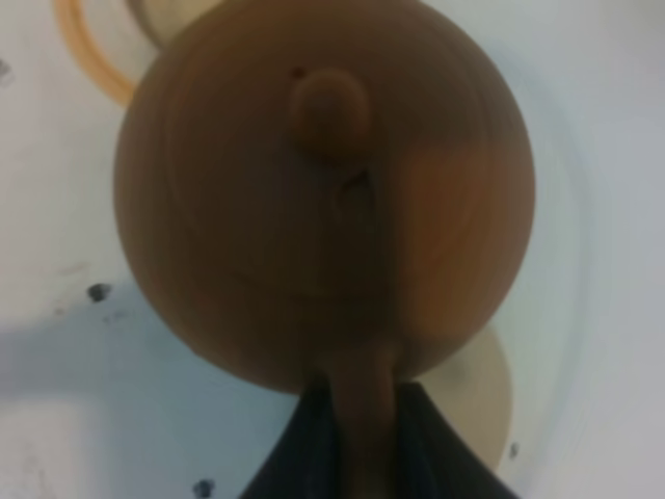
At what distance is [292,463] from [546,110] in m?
0.273

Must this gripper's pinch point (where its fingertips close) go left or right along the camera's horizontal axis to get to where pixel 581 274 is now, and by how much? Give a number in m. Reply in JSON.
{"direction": "right", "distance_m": 0.131}

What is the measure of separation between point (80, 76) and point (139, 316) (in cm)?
7.6

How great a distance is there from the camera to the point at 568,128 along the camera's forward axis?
0.326 m

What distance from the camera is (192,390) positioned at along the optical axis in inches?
8.56

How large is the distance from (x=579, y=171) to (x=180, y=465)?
0.247 metres

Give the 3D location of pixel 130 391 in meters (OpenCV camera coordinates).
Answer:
(-0.065, 0.045, 0.206)

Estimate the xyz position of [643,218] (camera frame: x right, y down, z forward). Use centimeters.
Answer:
(18.0, -2.0, 36.2)

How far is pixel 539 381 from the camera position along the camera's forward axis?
0.328 m

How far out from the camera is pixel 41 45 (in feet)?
0.595

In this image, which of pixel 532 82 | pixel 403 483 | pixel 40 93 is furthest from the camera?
pixel 532 82

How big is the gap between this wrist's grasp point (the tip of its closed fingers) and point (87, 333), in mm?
112

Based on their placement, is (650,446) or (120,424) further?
(650,446)

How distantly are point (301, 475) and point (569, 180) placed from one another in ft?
0.939

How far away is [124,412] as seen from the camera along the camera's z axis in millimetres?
205

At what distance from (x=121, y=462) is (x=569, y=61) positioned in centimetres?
27.6

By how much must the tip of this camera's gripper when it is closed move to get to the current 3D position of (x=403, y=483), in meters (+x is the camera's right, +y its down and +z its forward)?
(0.007, 0.006, -0.021)

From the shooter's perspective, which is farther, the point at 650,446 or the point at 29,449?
the point at 650,446

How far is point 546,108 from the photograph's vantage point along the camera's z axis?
0.315 meters

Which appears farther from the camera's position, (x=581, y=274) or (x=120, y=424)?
(x=581, y=274)

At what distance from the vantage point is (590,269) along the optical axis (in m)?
0.343

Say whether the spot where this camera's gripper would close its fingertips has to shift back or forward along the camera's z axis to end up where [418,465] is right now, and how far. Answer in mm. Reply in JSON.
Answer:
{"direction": "back", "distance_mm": 32}

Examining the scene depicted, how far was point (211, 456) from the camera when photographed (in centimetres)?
22.3

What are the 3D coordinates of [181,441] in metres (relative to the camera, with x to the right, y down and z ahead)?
(-0.051, 0.064, 0.217)

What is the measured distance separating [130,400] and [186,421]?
22 millimetres

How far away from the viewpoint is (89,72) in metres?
0.184

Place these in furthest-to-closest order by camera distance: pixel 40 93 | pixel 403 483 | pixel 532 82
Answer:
pixel 532 82
pixel 40 93
pixel 403 483
